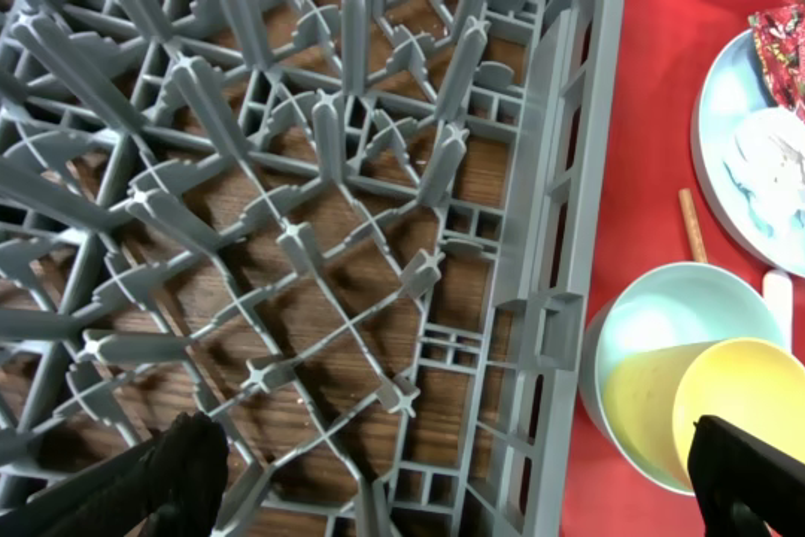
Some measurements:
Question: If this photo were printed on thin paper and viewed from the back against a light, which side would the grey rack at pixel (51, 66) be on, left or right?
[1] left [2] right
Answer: 2

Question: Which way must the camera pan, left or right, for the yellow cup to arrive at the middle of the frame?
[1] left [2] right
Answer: 2

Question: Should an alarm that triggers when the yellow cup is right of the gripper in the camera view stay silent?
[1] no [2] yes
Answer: 1

